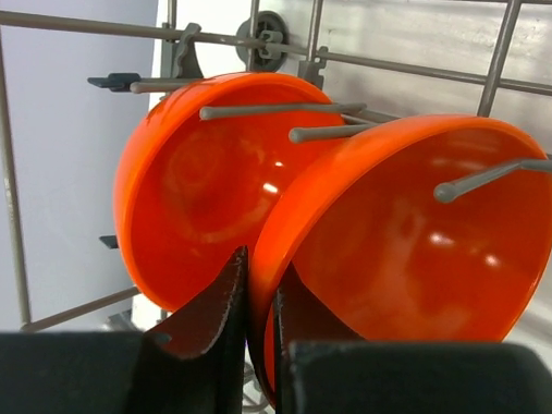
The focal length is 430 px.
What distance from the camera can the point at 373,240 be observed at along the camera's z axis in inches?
7.45

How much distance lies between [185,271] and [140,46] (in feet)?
0.942

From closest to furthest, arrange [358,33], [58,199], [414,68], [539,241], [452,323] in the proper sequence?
1. [539,241]
2. [452,323]
3. [414,68]
4. [358,33]
5. [58,199]

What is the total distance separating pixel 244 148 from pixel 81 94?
0.849 ft

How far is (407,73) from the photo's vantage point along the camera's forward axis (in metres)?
0.204

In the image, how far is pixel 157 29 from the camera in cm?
20.8

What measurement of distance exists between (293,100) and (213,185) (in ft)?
0.214

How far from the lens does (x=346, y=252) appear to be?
0.187 metres

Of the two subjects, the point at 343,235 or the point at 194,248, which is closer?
the point at 343,235

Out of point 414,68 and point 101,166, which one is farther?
point 101,166

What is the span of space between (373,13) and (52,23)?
149 mm

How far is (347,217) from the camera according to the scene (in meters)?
0.181

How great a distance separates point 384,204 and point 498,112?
0.212 feet

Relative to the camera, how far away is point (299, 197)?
12.0 cm

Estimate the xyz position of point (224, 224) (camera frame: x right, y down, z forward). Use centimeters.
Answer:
(-2.7, 1.0, 22.6)

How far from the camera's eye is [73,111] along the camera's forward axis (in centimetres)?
40.0

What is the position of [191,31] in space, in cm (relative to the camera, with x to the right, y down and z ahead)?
(-4.2, -8.8, 21.1)

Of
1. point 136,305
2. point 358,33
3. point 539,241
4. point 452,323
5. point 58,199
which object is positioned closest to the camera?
point 539,241

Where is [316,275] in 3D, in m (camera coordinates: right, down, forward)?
(0.017, 0.029, 0.180)

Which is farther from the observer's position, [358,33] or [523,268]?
[358,33]

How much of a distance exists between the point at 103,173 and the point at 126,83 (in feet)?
0.942

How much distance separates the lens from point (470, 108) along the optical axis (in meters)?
0.187

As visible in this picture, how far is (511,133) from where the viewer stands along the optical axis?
0.123m
